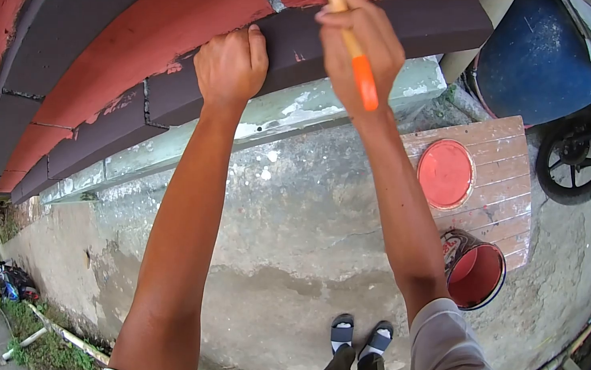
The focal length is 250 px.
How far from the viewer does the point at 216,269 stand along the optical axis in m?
1.273

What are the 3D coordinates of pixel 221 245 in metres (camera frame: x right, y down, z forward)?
(-0.389, 0.330, 1.252)

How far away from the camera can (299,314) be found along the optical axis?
113.9 cm

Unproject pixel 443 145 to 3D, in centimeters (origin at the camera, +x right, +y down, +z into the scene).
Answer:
(38.7, -9.3, 54.7)

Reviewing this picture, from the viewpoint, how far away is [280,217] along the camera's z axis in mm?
1152

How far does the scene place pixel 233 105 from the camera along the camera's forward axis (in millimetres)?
289

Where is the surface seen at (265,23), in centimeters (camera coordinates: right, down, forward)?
(-3.7, -23.8, 30.5)

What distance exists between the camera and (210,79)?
28.7 centimetres

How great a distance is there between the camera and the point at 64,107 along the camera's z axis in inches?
13.98

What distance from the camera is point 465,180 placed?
0.537 metres

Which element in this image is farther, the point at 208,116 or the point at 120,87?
the point at 120,87

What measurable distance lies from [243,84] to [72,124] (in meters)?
0.541

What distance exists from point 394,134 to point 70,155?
0.784 meters

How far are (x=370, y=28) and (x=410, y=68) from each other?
419 mm

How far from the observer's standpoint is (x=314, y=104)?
575mm

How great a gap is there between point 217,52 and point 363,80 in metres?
0.187

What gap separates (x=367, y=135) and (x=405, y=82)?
360mm

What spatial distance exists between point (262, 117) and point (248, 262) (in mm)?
847

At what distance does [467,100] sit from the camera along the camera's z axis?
0.849 meters
